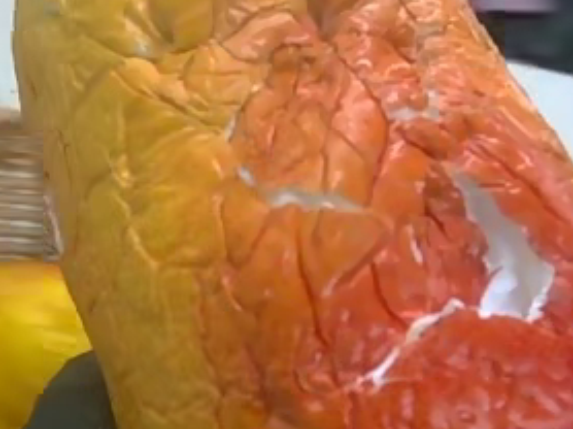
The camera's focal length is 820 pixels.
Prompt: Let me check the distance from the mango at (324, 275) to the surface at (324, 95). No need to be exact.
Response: 18 mm

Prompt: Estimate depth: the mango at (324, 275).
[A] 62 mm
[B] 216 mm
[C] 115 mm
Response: A

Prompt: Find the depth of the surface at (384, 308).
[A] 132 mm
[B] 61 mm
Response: B

